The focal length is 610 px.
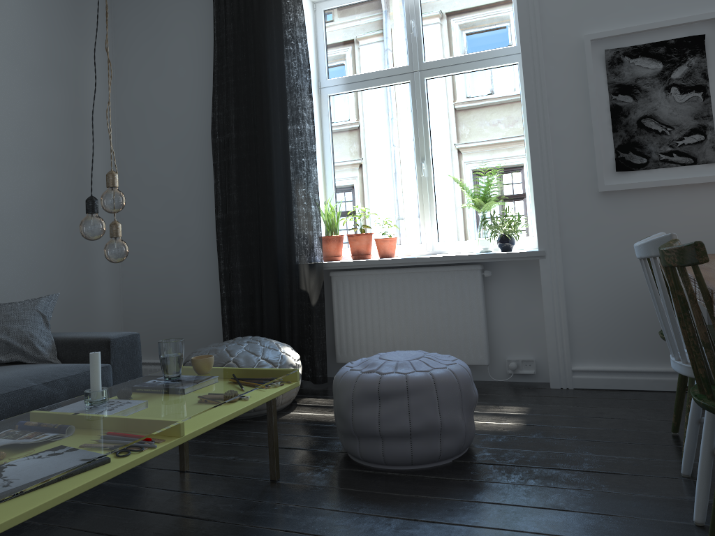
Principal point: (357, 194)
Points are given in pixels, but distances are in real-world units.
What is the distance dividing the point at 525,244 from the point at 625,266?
0.77m

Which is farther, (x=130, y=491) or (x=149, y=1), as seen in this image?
(x=149, y=1)

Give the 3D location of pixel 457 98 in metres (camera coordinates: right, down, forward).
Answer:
(0.69, -0.67, 4.26)

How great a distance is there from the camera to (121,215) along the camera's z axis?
4.75 meters

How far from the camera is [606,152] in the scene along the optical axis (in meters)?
3.41

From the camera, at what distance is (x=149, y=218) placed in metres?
4.64

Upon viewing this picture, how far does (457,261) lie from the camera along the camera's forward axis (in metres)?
3.68

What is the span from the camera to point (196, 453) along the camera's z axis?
2707 millimetres

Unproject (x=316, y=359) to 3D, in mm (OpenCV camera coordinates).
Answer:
(-256, 1034, 3849)

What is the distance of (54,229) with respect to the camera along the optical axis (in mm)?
4210

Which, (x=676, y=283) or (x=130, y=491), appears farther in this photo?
(x=130, y=491)

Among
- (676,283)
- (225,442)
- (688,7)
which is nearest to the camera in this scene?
(676,283)

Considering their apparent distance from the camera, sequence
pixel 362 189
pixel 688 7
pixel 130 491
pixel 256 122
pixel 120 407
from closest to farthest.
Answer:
pixel 130 491
pixel 688 7
pixel 256 122
pixel 362 189
pixel 120 407

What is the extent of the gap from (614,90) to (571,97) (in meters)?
0.23

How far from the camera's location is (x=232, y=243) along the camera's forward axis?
4126 mm

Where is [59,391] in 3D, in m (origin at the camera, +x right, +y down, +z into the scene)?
(-1.33, 0.87, 2.73)

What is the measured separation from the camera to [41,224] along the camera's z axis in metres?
4.12

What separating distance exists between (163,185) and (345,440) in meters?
2.76

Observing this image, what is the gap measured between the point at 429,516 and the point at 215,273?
2.78 m

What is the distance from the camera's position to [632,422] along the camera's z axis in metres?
2.75

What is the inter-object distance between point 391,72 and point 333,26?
2.03 ft

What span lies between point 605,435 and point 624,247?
3.70ft

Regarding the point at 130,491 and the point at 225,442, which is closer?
the point at 130,491
